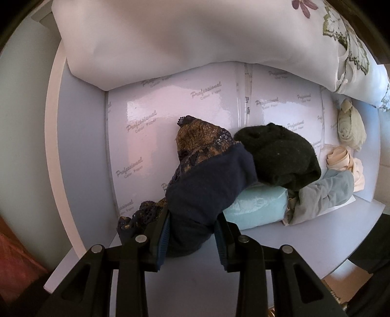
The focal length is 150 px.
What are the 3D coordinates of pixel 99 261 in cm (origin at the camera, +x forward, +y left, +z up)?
(5.1, 4.5, -4.5)

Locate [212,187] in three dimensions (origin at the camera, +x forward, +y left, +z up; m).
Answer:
(0.089, -0.012, -0.012)

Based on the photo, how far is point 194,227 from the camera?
0.304 ft

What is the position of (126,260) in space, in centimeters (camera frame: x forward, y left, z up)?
(5.4, 3.1, -4.3)

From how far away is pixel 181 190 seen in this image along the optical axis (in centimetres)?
9.2

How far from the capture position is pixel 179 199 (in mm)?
92

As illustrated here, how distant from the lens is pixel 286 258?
0.052m

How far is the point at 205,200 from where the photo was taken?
8.9cm

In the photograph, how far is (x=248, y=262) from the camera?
5.3cm

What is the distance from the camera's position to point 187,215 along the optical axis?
0.297 feet

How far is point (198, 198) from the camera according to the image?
0.089 m

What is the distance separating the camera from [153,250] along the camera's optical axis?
0.211ft
